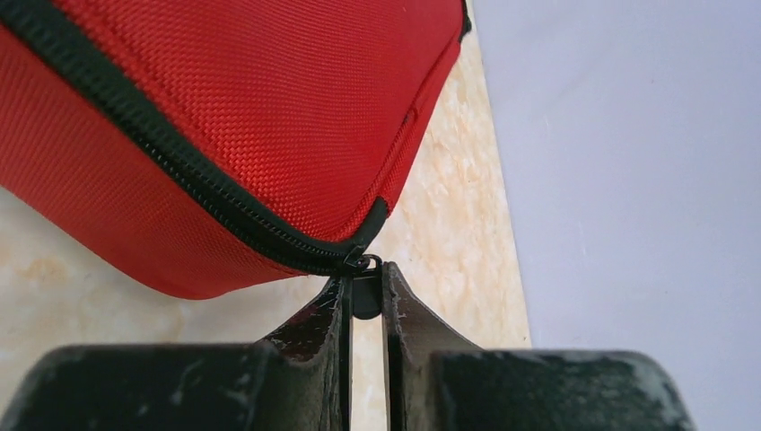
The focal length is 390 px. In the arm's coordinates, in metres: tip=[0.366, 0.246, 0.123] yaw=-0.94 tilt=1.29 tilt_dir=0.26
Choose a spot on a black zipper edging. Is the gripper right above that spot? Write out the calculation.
Black zipper edging: at (51, 35)
Spot straight below the gripper: (220, 283)
Offset right in the picture ≈ -0.104 m
Offset up in the picture ≈ 0.037 m
Picture right, in the arm's axes = (cos(yaw), sin(yaw)) = (cos(-0.94), sin(-0.94)) = (0.590, -0.808)
Picture up, in the arm's axes = (-sin(yaw), cos(yaw)) = (0.808, 0.590)
Move = offset right * picture right + offset up * picture up = -0.104 * (0.590, -0.808) + 0.037 * (0.808, 0.590) = (-0.031, 0.106) m
Goal = tip + move = (0.366, 0.246) + (-0.031, 0.106) = (0.335, 0.352) m
Length of the move = sqrt((-0.031)^2 + 0.106^2) = 0.110 m
Lined up (within 0.02 m)? 0.110 >= 0.02, so no
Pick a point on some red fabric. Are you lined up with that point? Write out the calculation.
Red fabric: at (284, 81)
Spot straight below the gripper: (220, 283)
Offset right in the picture ≈ -0.054 m, after correcting for the viewing angle (in raw pixels, the point is right of the landing spot)
Offset up in the picture ≈ 0.050 m
Picture right, in the arm's axes = (cos(yaw), sin(yaw)) = (cos(-0.94), sin(-0.94)) = (0.590, -0.808)
Picture up, in the arm's axes = (-sin(yaw), cos(yaw)) = (0.808, 0.590)
Move = offset right * picture right + offset up * picture up = -0.054 * (0.590, -0.808) + 0.050 * (0.808, 0.590) = (0.009, 0.073) m
Goal = tip + move = (0.366, 0.246) + (0.009, 0.073) = (0.375, 0.319) m
Length of the move = sqrt(0.009^2 + 0.073^2) = 0.074 m
Lined up (within 0.02 m)? 0.074 >= 0.02, so no
